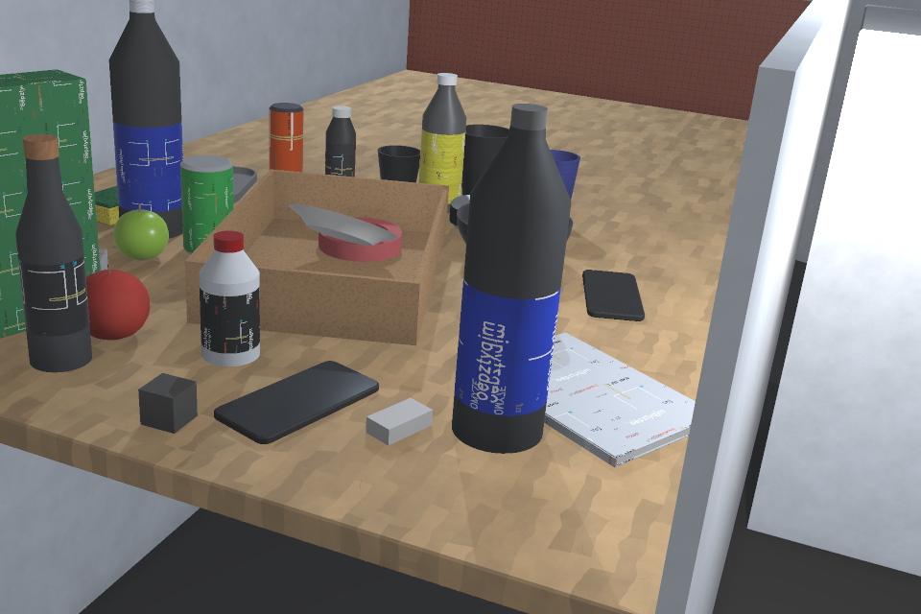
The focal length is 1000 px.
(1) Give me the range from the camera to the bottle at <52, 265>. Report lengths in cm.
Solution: 95.3 cm
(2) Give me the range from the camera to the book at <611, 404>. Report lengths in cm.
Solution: 100.0 cm
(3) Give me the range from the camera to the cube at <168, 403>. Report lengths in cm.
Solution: 89.8 cm
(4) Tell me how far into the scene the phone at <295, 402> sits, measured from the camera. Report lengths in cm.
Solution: 96.1 cm
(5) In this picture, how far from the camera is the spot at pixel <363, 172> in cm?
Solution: 173.2 cm
